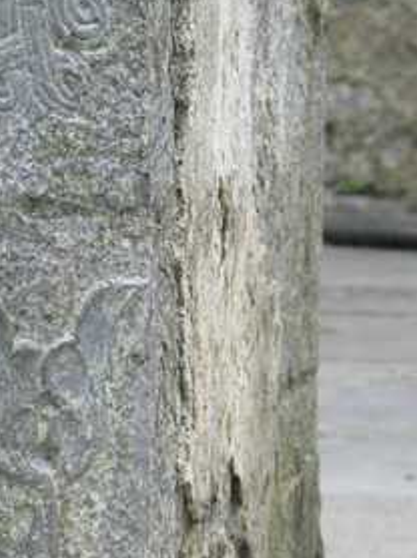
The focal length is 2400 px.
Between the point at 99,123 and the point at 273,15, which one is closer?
the point at 99,123

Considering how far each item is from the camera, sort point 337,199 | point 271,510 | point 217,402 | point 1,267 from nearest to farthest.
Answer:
point 1,267 < point 217,402 < point 271,510 < point 337,199

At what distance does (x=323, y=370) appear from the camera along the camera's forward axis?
5.76 meters

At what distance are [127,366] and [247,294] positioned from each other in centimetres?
46

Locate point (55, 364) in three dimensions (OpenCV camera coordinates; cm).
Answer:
(-11, 6, 166)

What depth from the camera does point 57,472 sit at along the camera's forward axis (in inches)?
65.1

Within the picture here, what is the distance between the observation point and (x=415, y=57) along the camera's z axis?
925cm

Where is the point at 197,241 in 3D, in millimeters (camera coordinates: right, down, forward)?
(-8, -28, 1837)

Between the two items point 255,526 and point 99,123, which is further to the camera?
point 255,526

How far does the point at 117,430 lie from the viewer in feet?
5.48

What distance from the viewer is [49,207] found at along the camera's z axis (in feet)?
5.39

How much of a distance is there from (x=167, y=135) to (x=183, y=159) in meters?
0.05

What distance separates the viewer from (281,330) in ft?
7.71

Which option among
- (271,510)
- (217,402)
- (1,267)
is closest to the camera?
(1,267)

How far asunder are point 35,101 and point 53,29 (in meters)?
0.05

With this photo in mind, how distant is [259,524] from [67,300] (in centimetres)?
65

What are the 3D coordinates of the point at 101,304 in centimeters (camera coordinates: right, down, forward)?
(-7, 2, 166)

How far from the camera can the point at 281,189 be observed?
2.31 meters

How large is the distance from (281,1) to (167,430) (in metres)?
0.66

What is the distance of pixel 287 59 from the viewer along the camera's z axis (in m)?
2.33

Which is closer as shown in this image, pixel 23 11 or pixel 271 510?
pixel 23 11

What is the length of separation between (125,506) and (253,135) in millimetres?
555

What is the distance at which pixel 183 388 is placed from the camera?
181cm
